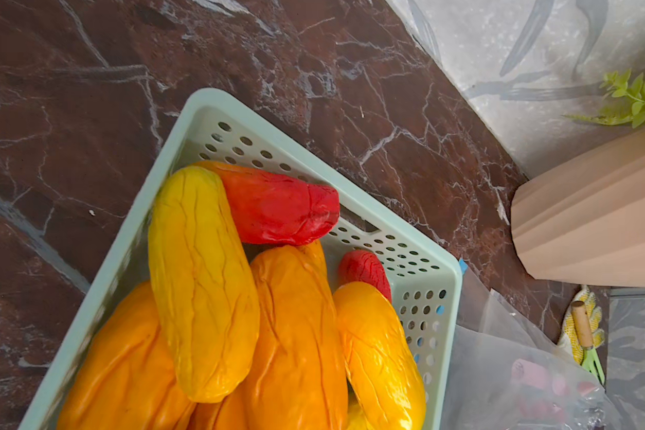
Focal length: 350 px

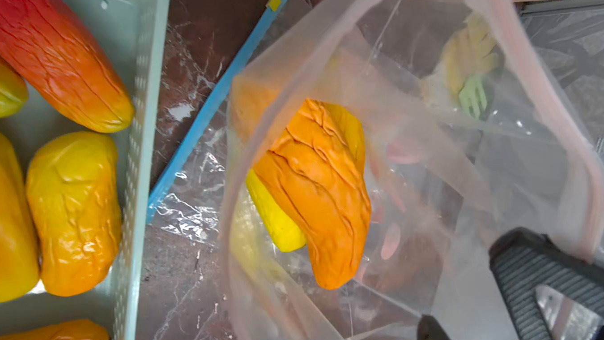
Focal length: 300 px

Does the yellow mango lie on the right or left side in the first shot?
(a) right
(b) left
b
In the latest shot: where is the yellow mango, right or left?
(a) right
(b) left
b
